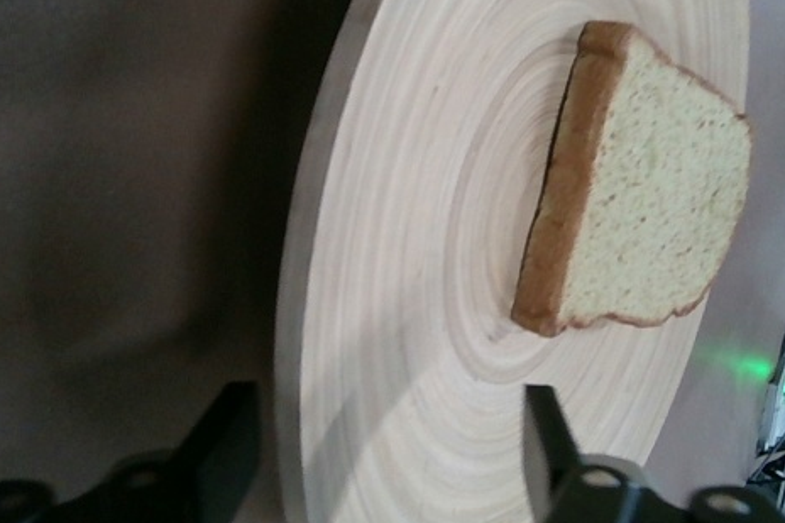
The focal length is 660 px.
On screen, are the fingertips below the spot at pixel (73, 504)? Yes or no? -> No.
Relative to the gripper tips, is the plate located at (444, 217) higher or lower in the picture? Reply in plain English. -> In the picture, the plate located at (444, 217) appears higher than the gripper tips.
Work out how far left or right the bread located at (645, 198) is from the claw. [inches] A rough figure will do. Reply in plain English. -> Lining my fingers up with the bread located at (645, 198) takes a sideways move of 4 inches right.
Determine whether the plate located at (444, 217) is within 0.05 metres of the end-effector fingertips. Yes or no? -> No.
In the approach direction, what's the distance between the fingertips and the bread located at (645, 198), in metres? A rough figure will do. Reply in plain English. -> The forward distance from the fingertips along the tool axis to the bread located at (645, 198) is 0.10 metres.
